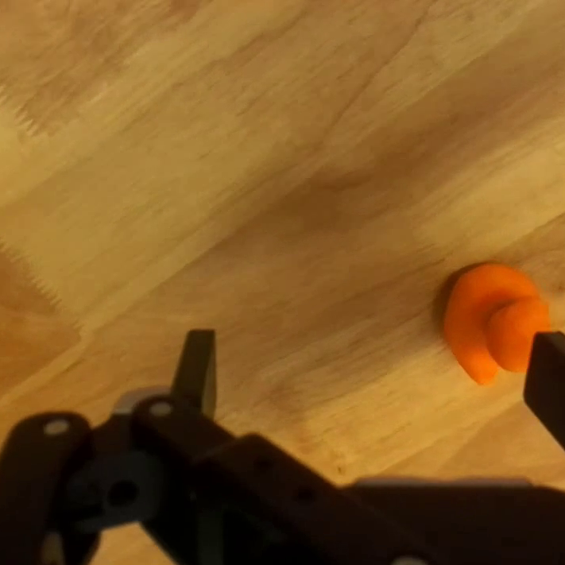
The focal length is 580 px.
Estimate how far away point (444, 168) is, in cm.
24.4
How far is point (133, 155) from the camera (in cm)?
24.8
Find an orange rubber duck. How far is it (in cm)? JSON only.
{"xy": [498, 308], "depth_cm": 23.5}
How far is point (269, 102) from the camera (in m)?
0.236
